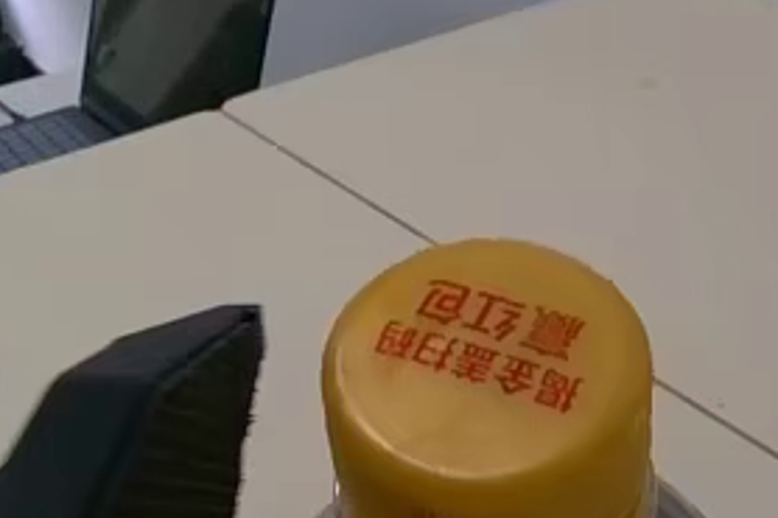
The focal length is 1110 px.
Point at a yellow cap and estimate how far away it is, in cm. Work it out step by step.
Position in the image: (485, 373)
Edge pixels: (332, 440), (648, 433)
Apparent size = √((648 - 332)² + (440 - 433)²) = 316 px
Real size ≈ 2.6 cm
Depth = focal length × real size / apparent size = 1110 × 2.6 / 316 = 9.1 cm
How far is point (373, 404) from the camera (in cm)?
8.9
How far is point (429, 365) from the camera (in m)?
0.091
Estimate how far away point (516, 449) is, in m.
0.086
